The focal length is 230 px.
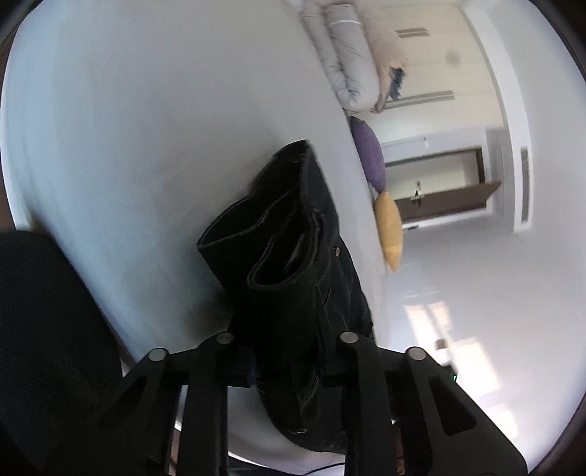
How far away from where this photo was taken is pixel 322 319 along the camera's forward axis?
9.1cm

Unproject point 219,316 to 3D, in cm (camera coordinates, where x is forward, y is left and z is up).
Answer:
(11.9, 3.9, -4.5)

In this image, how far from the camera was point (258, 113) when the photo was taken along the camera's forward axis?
0.651ft

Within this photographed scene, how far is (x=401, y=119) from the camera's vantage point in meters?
2.115

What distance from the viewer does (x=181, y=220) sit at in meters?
0.106

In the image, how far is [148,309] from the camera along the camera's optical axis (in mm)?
81

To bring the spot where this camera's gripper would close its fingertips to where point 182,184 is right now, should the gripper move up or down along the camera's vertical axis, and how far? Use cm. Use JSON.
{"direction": "up", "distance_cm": 6.3}

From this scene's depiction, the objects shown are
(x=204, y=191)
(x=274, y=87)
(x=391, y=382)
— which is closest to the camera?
(x=391, y=382)

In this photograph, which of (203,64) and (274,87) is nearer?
(203,64)

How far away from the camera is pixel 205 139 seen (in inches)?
5.05

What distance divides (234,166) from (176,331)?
0.115 m

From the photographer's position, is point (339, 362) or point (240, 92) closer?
point (339, 362)

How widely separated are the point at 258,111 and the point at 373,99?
0.984 meters

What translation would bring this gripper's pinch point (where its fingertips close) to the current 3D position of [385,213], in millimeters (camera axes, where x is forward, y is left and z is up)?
(948, -493, 153)

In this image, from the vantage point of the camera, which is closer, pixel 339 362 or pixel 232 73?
pixel 339 362

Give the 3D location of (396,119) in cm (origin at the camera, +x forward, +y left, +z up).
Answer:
(213.0, -122.1, 134.3)

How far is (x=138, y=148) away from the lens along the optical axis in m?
0.085

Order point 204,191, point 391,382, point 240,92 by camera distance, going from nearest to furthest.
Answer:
point 391,382 < point 204,191 < point 240,92

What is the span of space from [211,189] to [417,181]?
352.2 cm

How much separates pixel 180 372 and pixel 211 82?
0.591ft

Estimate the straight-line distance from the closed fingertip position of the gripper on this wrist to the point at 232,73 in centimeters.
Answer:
19.3

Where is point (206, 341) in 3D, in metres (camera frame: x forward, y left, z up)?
(0.075, 0.032, -0.040)

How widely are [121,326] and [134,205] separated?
0.052 meters

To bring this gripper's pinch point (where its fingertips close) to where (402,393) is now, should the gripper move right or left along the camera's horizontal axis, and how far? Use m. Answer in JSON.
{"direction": "right", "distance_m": 0.037}

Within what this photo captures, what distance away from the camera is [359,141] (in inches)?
41.41

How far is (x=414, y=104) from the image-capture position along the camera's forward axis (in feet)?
6.370
